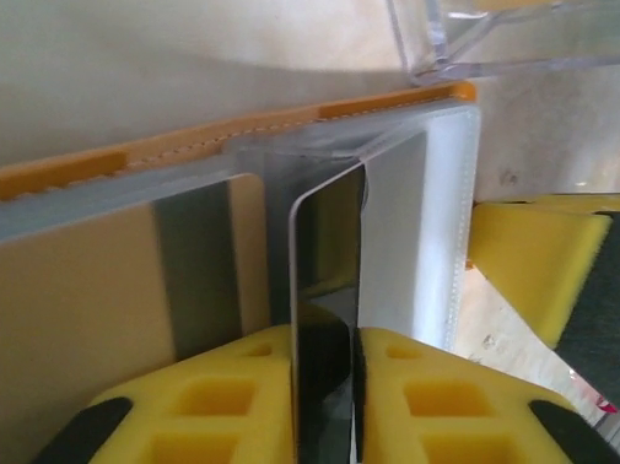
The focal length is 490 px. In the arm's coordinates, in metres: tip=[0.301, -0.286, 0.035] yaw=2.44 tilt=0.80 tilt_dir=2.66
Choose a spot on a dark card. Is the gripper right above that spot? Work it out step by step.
Dark card: pixel (330, 243)
Where the gripper would land: (331, 349)
Offset right in the picture ≈ -0.005 m
Offset up in the picture ≈ 0.026 m
Picture right, in the arm's axes = (cos(yaw), sin(yaw)) = (cos(2.44), sin(2.44)) = (-0.764, 0.645)
Picture up, in the arm's axes = (-sin(yaw), cos(yaw)) = (-0.645, -0.764)
Move = offset right · picture right + offset up · picture up = -0.005 · (-0.764, 0.645) + 0.026 · (-0.645, -0.764) = (-0.013, -0.023) m
Goal = tip + move = (0.301, -0.286) + (-0.013, -0.023) = (0.288, -0.309) m
Distance to move = √((-0.013)² + (-0.023)²) = 0.026 m
Lined up (within 0.02 m)? 0.026 ≥ 0.02, so no
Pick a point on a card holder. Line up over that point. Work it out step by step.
Card holder: pixel (52, 174)
Where the gripper would land: (331, 349)
Offset right in the picture ≈ -0.038 m
Offset up in the picture ≈ 0.040 m
Picture right, in the arm's axes = (cos(yaw), sin(yaw)) = (cos(2.44), sin(2.44)) = (-0.764, 0.645)
Picture up, in the arm's axes = (-sin(yaw), cos(yaw)) = (-0.645, -0.764)
Move = offset right · picture right + offset up · picture up = -0.038 · (-0.764, 0.645) + 0.040 · (-0.645, -0.764) = (0.003, -0.055) m
Goal = tip + move = (0.301, -0.286) + (0.003, -0.055) = (0.304, -0.341) m
Distance to move = √(0.003² + (-0.055)²) = 0.055 m
Lined up before moving (within 0.02 m)? 0.055 ≥ 0.02, so no
